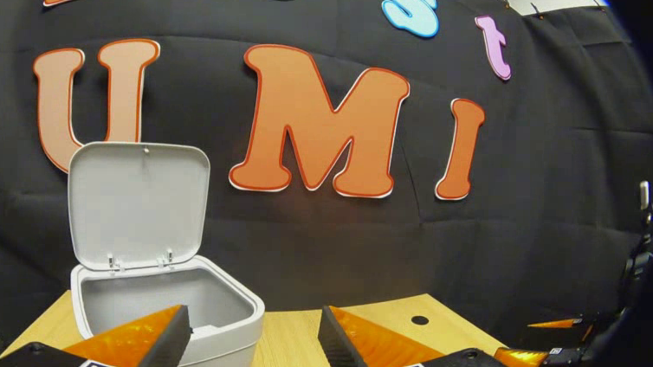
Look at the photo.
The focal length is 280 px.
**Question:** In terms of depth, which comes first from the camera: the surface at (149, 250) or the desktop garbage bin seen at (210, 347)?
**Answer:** the desktop garbage bin seen at (210, 347)

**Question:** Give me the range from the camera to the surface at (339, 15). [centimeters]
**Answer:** about 50.1 cm

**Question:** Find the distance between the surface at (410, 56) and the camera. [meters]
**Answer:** about 0.587 m

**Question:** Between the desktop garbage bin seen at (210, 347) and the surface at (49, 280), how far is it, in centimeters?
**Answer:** about 62.6 cm

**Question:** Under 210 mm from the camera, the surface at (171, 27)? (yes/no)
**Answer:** no

